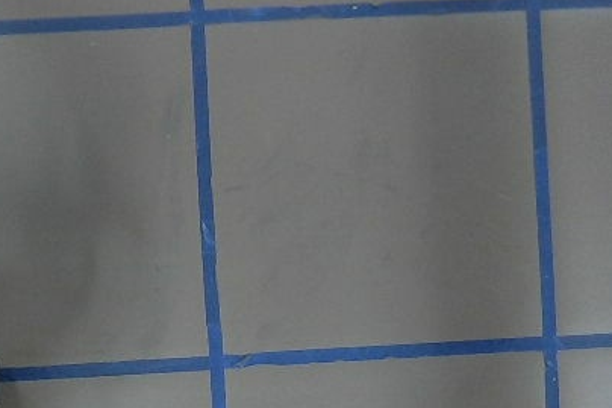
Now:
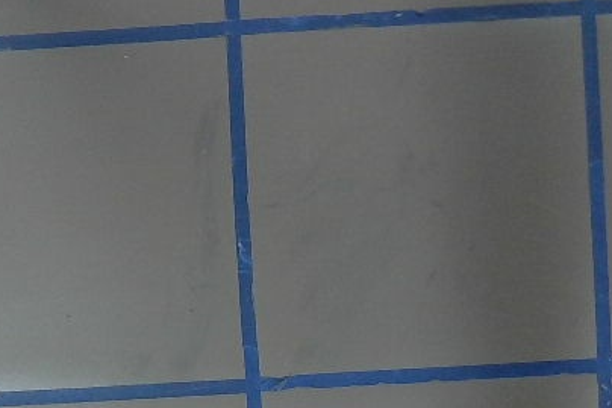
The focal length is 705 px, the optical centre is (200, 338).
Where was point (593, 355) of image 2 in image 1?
[538, 333]
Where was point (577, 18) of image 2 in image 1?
[523, 13]
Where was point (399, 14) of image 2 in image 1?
[355, 7]
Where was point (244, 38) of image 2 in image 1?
[207, 27]
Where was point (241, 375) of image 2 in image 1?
[205, 352]
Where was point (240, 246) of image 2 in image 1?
[203, 227]
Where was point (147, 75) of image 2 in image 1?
[114, 61]
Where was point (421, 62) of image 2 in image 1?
[377, 53]
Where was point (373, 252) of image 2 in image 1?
[331, 234]
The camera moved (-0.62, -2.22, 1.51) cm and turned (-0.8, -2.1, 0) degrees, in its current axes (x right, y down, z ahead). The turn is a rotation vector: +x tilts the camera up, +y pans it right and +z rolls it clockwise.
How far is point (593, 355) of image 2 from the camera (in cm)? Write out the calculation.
In image 1: (538, 333)
Lens distortion: small
With the camera's turn undone = (538, 333) rotated by (0.8, 2.1, 0) degrees = (570, 323)
Disparity in y = 323 − 355 = -32 px
Pixels from centre = 323 − 338 = -15 px
Depth = (focal length × move down − pixels from centre × move ahead) / disparity = (705 × (-2.22) − (-15) × 1.51) / (-32) = (-1565.1 − (-22.65)) / (-32) = -1542.45 / (-32) = 48.2 cm
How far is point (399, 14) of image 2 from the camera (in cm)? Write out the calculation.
In image 1: (355, 7)
Lens distortion: small
With the camera's turn undone = (355, 7) rotated by (0.8, 2.1, 0) degrees = (383, -8)
Disparity in y = -8 − 14 = -22 px
Pixels from centre = -8 − 338 = -346 px
Depth = (focal length × move down − pixels from centre × move ahead) / disparity = (705 × (-2.22) − (-346) × 1.51) / (-22) = (-1565.1 − (-522.46)) / (-22) = -1042.64 / (-22) = 47.4 cm
